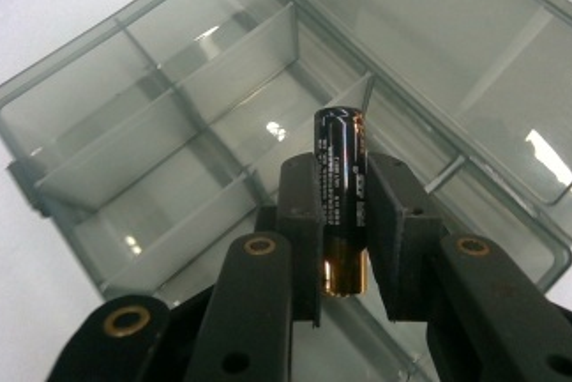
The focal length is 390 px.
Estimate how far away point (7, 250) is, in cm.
17.5
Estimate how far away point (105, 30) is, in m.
0.17
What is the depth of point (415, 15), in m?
0.21
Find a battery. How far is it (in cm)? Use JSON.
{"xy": [338, 121], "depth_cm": 10.0}
